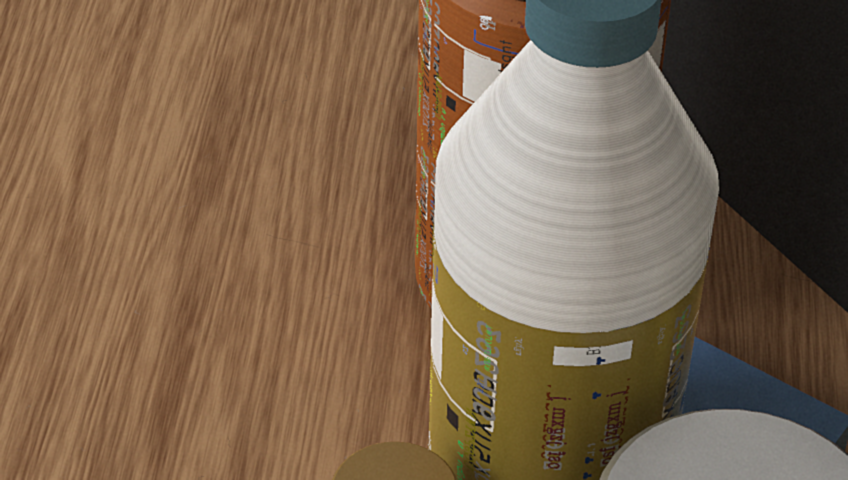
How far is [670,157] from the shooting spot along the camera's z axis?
450mm

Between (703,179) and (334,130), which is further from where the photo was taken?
(334,130)

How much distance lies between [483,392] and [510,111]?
3.14 inches

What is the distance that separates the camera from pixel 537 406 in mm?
483

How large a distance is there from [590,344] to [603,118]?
0.193 ft

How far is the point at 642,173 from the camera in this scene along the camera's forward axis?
0.45 meters

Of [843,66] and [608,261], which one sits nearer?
[608,261]

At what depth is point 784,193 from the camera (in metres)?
0.63

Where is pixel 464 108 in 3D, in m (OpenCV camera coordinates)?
(0.011, -0.037, 0.546)

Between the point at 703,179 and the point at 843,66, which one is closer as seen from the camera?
the point at 703,179

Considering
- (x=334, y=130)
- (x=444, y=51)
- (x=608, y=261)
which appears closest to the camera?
(x=608, y=261)

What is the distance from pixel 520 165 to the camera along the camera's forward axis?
0.45 m

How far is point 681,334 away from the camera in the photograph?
1.583 ft

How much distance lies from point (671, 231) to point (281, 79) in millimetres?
281

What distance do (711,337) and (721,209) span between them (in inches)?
2.33

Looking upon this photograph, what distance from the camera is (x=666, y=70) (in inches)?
26.05

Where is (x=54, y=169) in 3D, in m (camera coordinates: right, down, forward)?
(-0.127, -0.024, 0.670)

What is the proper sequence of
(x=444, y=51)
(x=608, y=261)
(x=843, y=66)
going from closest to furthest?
(x=608, y=261) < (x=444, y=51) < (x=843, y=66)

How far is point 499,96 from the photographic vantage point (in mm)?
453

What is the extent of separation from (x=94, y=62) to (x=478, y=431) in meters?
0.27

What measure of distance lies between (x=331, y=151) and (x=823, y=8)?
18.5cm

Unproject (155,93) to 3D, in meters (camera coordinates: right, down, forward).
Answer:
(-0.096, -0.053, 0.699)

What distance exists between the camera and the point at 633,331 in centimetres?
46.6
